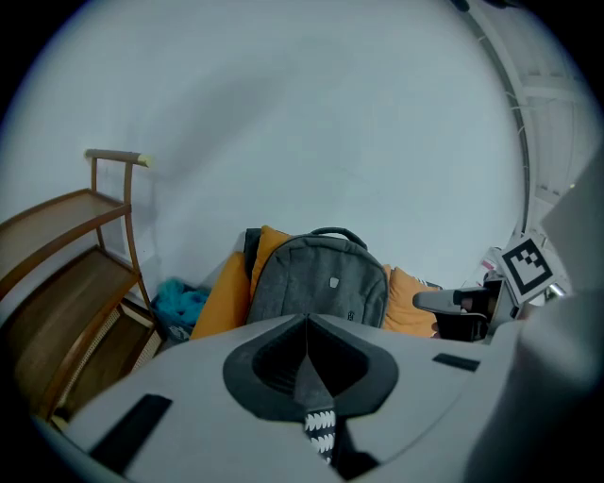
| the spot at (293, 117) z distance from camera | 35.2 centimetres |
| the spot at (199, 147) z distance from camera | 34.3 centimetres |
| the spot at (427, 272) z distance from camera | 71.3 centimetres |
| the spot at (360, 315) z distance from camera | 31.8 centimetres |
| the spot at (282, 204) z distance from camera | 46.5 centimetres |
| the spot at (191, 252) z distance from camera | 48.4 centimetres |
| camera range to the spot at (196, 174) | 37.7 centimetres |
